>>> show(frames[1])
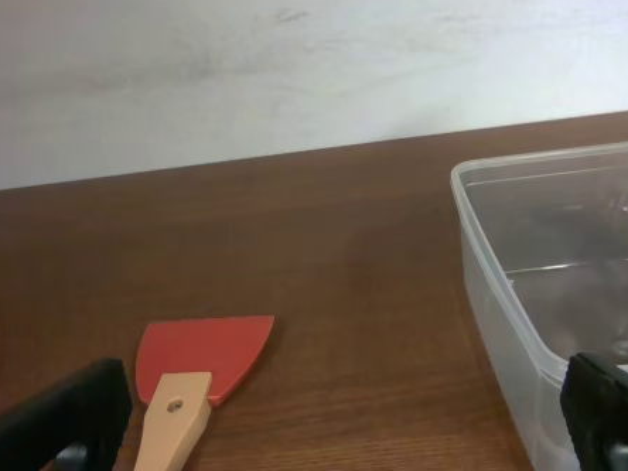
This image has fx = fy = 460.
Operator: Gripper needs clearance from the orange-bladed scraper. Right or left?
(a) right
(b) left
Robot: a
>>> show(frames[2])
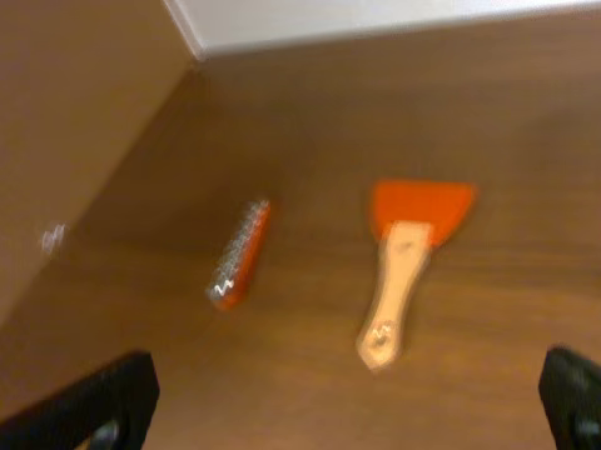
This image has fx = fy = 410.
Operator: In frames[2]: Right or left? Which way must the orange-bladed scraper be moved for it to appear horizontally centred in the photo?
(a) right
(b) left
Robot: b
